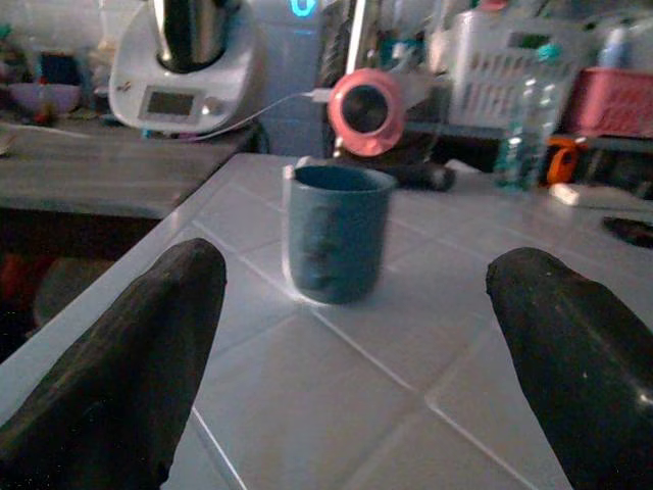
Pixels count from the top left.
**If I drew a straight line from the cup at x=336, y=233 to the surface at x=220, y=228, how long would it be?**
22.0 cm

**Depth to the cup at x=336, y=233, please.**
28.7 cm

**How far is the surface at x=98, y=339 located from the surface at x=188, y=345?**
1.8 cm

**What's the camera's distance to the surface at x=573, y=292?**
7.4 cm

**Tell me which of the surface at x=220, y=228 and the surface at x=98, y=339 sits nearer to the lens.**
the surface at x=98, y=339

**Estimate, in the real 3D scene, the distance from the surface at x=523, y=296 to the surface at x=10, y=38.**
129.9 cm

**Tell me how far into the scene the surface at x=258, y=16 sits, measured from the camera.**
93.5 cm

